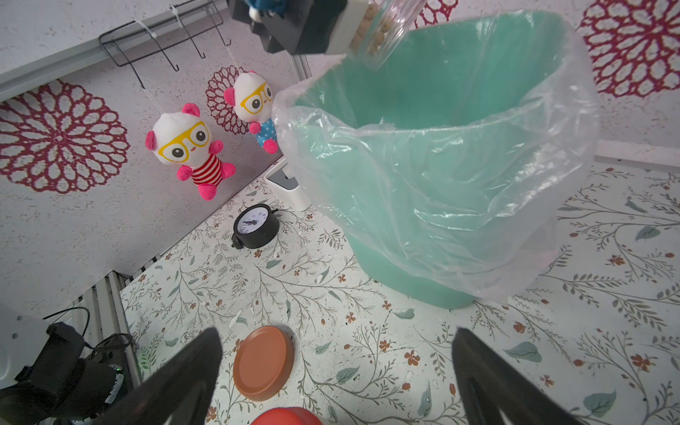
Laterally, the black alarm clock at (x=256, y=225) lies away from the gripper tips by 17.4 cm left.
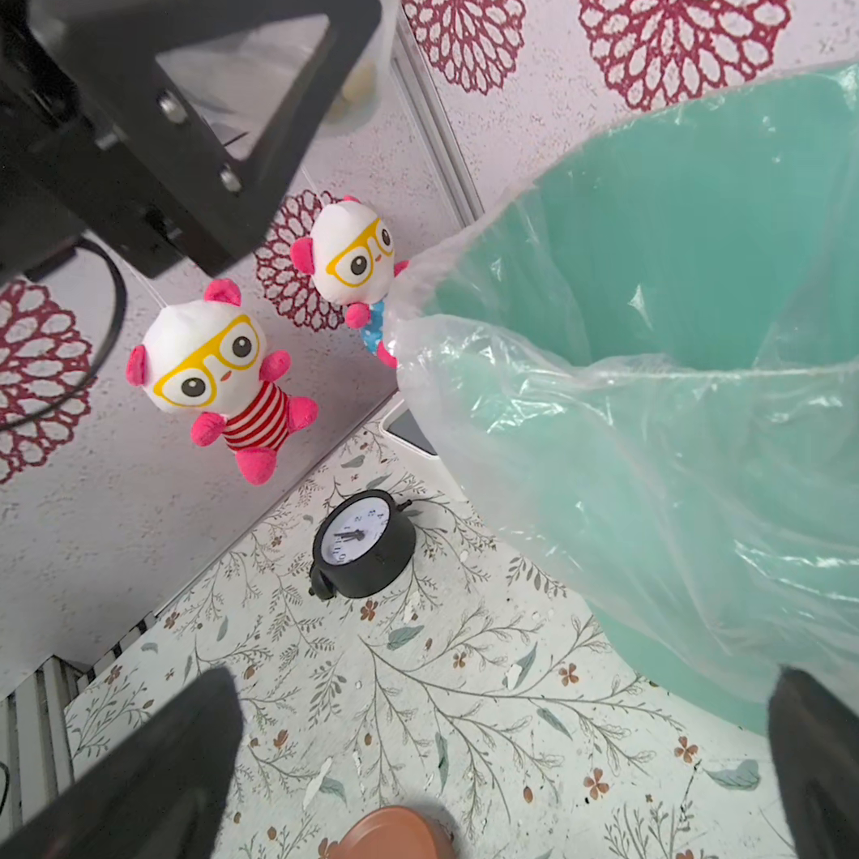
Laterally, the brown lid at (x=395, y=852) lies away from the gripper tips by 6.5 cm left.
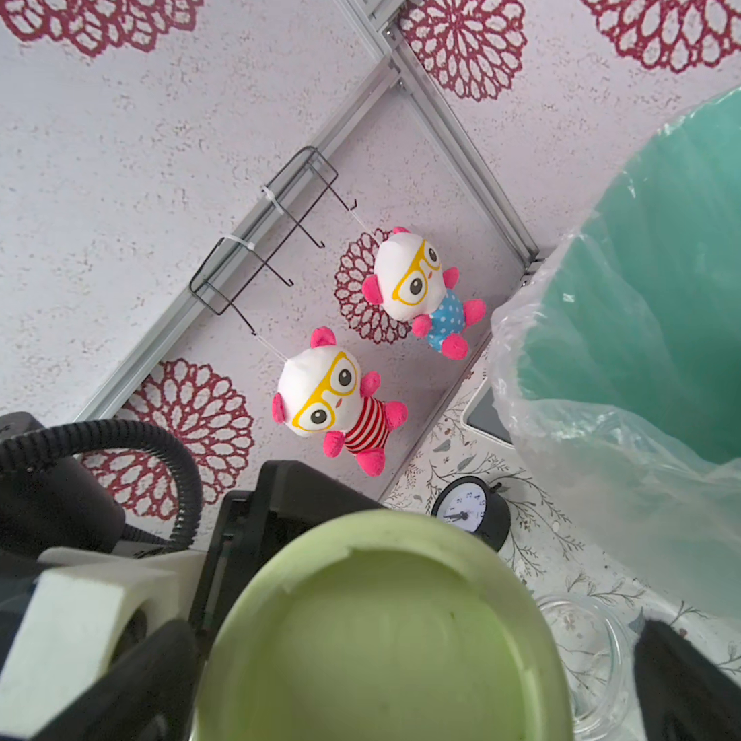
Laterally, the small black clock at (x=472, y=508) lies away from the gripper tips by 6.1 cm right.
